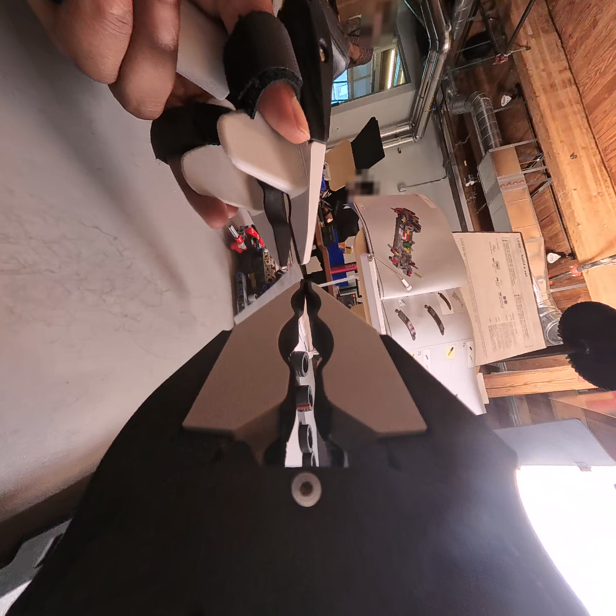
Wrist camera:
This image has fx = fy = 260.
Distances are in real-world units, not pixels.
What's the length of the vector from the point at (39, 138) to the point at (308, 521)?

~6.9 in

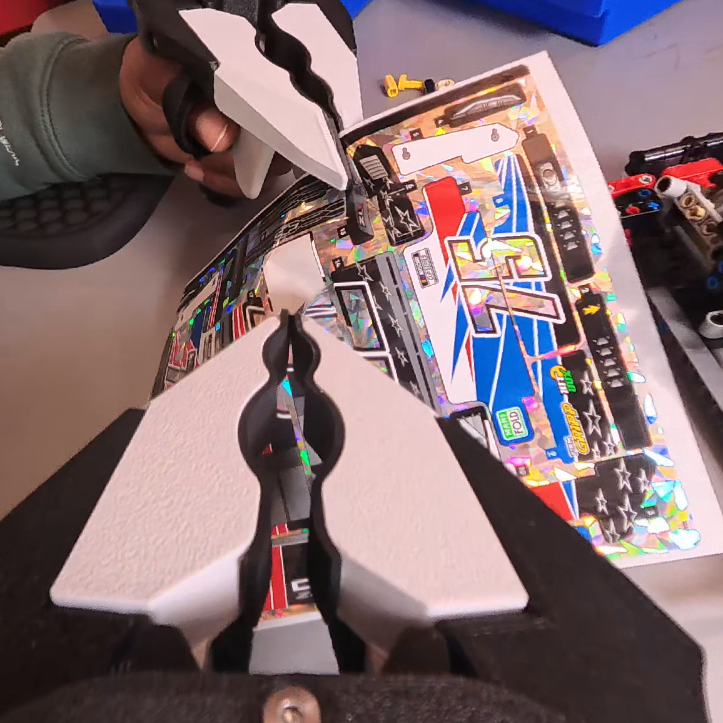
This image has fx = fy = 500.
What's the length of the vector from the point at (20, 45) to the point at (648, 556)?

~14.7 in

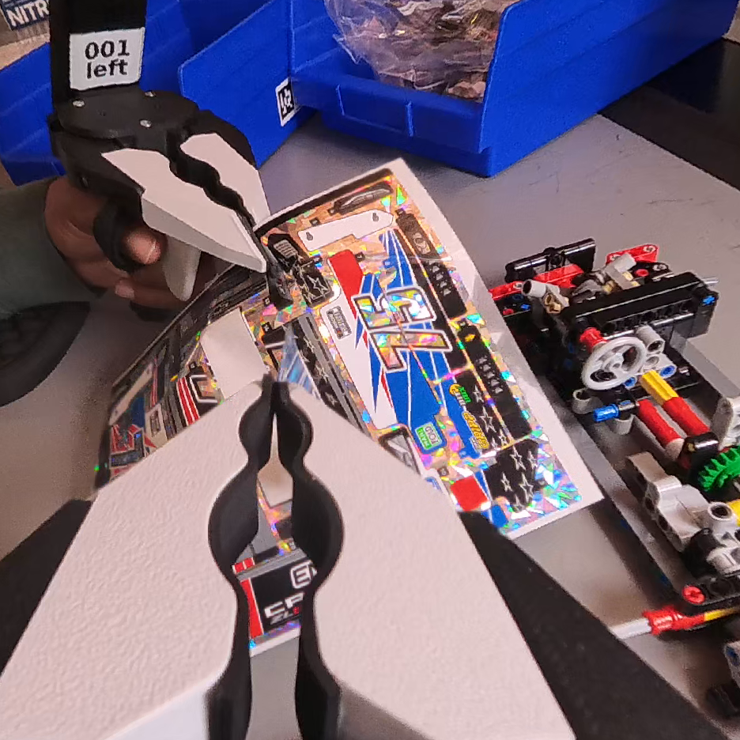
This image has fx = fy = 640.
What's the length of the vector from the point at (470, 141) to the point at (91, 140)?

~9.3 in

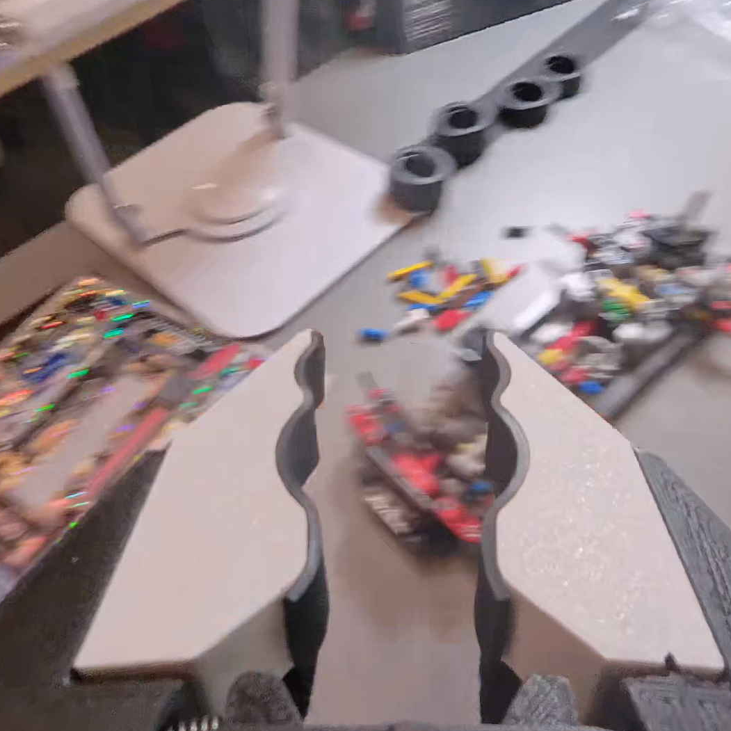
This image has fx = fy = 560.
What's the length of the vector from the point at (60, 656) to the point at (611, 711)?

~2.5 in

